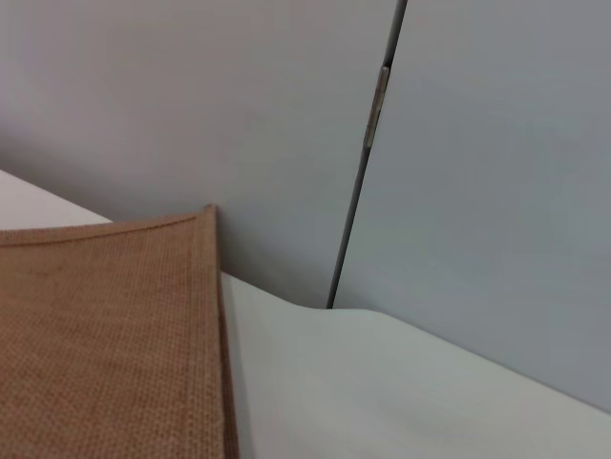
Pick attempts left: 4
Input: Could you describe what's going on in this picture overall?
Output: A piece of brown, coarsely woven material sits at the lower left on a smooth white surface. Behind it are plain grey panels divided by a dark, slanted gap with a small strip of something set in it. The scene is otherwise bare.
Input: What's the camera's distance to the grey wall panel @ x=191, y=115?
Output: about 34.7 cm
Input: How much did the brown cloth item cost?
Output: Can't tell from the photo.
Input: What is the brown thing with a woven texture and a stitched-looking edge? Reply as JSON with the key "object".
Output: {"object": "brown woven fabric item"}
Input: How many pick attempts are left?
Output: There are 4 pick attempts left.
